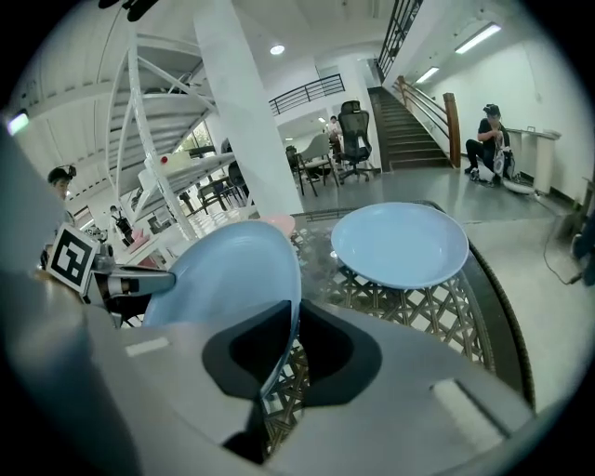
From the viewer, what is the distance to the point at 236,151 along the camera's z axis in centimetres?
71.7

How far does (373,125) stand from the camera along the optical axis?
1751mm

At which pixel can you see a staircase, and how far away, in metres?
(414, 130), 2.132 metres

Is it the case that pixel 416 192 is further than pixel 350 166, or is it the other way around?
pixel 350 166

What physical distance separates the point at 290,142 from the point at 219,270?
25.449 ft

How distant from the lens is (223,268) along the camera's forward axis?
0.16m

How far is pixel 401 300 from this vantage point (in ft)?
0.54

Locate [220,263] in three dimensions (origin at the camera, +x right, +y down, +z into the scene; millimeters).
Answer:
(-95, 38, 158)

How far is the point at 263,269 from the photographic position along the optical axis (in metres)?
0.14

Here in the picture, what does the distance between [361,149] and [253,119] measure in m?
1.69

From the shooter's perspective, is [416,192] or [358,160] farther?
[358,160]

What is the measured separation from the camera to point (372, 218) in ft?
1.04

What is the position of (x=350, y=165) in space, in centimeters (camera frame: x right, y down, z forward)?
(87.2, -113.6, 215.8)

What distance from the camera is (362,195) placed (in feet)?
4.94

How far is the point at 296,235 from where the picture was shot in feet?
1.34

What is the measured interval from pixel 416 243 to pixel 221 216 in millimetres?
1286

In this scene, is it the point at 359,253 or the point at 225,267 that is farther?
the point at 359,253

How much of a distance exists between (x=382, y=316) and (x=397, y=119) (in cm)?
433.8
